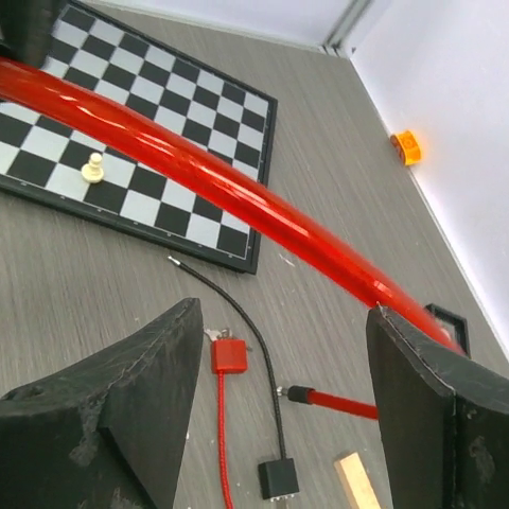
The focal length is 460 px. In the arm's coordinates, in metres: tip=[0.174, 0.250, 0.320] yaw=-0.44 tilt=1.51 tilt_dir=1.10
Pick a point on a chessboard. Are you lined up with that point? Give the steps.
Chessboard: pixel (17, 153)
Spot straight below the gripper: (108, 468)
Gap right in the image ≈ -0.153 m
Gap up in the image ≈ 0.265 m
Image right, in the arm's axes = (cos(yaw), sin(yaw)) = (cos(-0.44), sin(-0.44)) = (0.905, -0.426)
Image up, in the arm's axes = (-sin(yaw), cos(yaw)) = (0.426, 0.905)
Move = gap right × image right + gap up × image up = -0.153 × (0.905, -0.426) + 0.265 × (0.426, 0.905) = (-0.026, 0.305) m
New position = tip + move = (0.174, 0.250) + (-0.026, 0.305) = (0.148, 0.555) m
Distance to move = √((-0.026)² + 0.305²) = 0.306 m
Lined up (within 0.02 m)? 0.306 ≥ 0.02, so no
